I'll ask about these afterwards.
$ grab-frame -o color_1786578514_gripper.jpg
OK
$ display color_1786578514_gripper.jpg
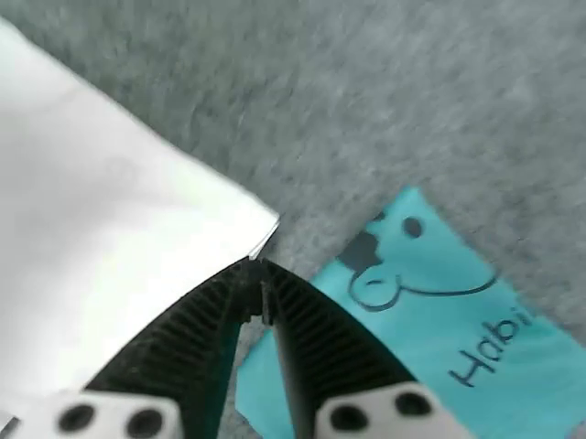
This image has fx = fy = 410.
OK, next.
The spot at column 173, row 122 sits 19.6 centimeters from the camera.
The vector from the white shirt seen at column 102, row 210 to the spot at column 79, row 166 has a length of 2.2 centimeters.
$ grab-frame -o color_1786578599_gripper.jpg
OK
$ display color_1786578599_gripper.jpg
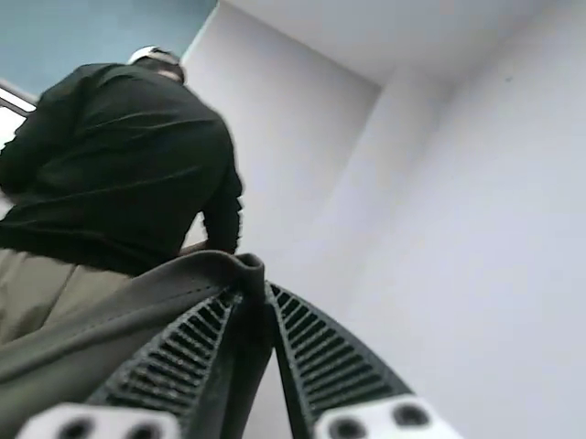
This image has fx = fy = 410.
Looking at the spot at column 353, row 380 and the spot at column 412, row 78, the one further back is the spot at column 412, row 78.
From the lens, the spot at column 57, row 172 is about 72.5 centimeters away.
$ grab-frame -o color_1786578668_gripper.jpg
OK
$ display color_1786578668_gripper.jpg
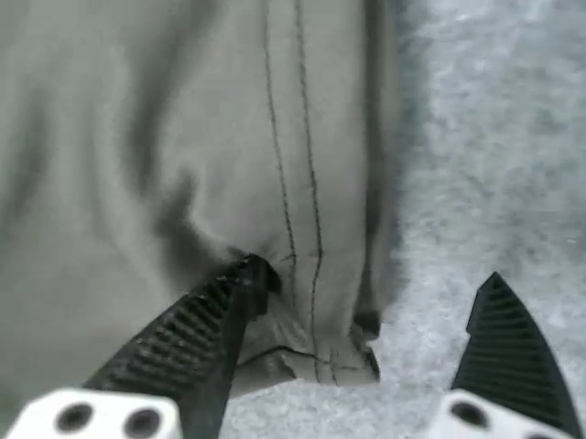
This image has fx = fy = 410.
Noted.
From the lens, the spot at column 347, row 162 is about 9.9 centimeters away.
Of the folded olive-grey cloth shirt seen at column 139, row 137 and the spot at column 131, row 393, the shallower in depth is the spot at column 131, row 393.
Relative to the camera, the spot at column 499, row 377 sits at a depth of 8.4 centimeters.
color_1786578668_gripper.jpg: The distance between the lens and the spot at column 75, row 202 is 12.0 centimeters.
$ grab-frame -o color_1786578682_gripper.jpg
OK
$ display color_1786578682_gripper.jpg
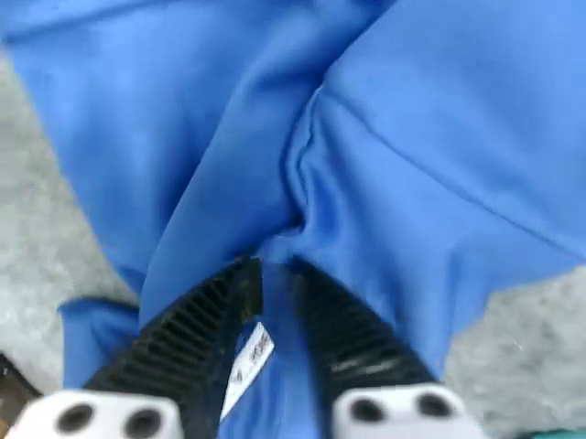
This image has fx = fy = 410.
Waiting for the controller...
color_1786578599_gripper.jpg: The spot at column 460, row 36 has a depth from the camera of 173.4 centimeters.
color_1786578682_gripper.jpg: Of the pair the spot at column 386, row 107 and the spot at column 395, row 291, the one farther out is the spot at column 395, row 291.
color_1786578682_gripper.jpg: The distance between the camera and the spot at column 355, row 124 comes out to 12.3 centimeters.
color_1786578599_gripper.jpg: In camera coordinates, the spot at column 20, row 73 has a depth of 187.0 centimeters.
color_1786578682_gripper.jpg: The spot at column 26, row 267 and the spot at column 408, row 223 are 15.7 centimeters apart.
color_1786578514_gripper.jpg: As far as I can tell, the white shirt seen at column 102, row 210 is 19.5 centimeters from the camera.
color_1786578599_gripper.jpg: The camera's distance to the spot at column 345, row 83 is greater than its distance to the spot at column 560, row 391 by 145.1 centimeters.
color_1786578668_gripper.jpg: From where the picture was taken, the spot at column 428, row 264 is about 11.8 centimeters away.
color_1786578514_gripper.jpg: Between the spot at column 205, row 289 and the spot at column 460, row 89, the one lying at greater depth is the spot at column 460, row 89.
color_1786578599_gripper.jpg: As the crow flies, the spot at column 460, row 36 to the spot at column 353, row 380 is 195.2 centimeters.
